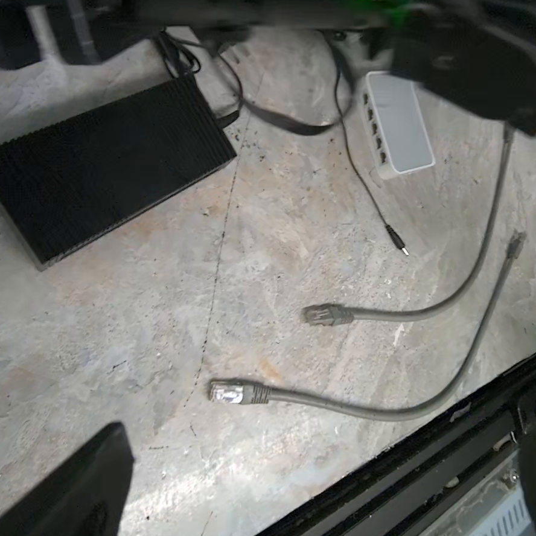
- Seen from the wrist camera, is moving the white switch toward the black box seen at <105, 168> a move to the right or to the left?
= left
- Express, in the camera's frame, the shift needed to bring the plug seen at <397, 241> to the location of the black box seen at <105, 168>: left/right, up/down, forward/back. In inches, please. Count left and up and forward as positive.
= (8.3, 2.2, -6.3)
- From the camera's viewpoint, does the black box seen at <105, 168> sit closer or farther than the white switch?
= closer
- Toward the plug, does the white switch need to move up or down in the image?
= down
